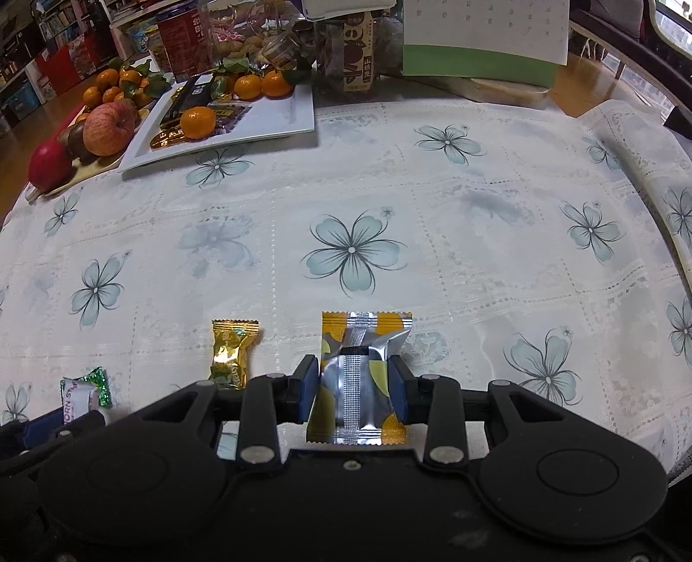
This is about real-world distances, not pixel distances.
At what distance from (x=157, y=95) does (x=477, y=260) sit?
0.525 meters

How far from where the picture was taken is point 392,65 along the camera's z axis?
1.130 ft

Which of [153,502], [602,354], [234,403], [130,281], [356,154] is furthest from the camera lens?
[356,154]

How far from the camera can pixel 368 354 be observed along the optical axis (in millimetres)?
153

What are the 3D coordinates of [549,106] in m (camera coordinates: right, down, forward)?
(0.310, -0.280, 0.387)

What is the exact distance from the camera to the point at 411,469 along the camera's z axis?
5.3 cm

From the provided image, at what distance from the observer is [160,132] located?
0.350 meters

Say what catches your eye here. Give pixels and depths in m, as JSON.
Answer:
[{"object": "gold candy", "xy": [231, 352], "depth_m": 0.203}, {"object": "desk calendar", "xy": [480, 39], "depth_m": 0.307}]

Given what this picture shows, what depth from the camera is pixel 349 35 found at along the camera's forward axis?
286 mm

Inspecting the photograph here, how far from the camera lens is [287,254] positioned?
0.842 ft

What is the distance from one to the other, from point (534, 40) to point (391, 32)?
0.210m

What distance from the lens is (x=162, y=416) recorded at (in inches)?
2.71

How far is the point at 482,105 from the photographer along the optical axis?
1.211ft

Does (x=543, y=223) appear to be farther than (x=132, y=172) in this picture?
No

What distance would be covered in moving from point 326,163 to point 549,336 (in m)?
0.259

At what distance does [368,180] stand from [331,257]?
9.2cm

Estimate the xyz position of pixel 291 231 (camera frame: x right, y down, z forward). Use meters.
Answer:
(-0.053, -0.044, 0.268)

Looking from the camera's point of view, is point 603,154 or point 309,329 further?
point 603,154
